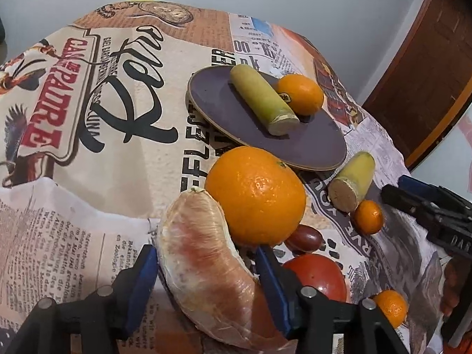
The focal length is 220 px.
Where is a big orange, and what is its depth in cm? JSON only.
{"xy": [260, 197], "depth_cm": 10.6}
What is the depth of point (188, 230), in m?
0.101
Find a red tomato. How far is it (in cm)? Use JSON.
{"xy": [315, 270], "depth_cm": 10.3}
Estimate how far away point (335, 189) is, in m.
0.173
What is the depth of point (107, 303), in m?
0.066
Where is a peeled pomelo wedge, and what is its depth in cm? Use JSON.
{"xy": [210, 281], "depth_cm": 9.3}
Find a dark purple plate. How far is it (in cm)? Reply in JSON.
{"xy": [315, 146], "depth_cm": 21.7}
